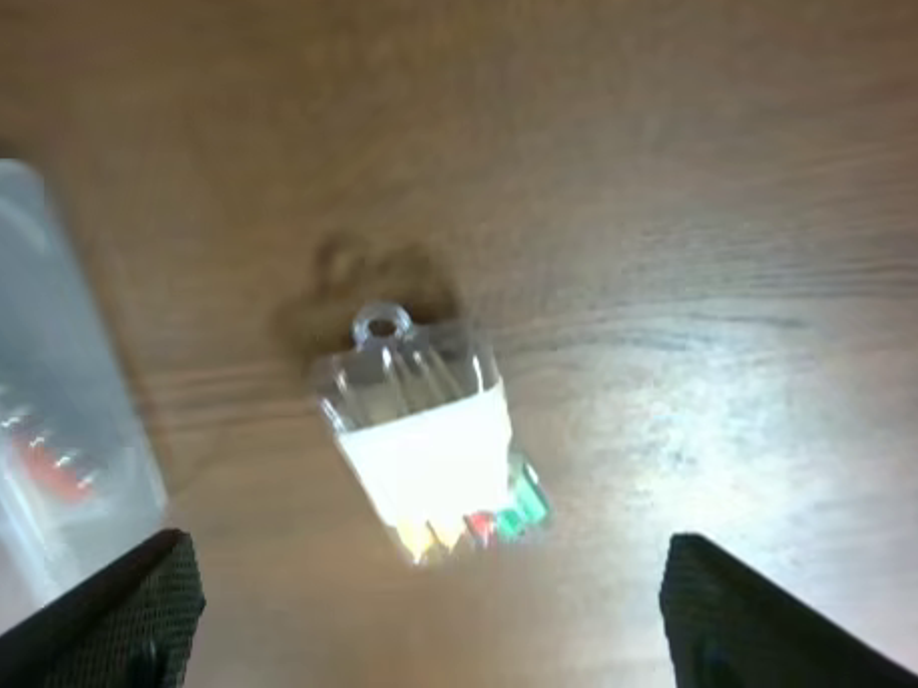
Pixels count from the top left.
tcp to the white label along the approach axis, how far
Round it.
=> 13 centimetres.
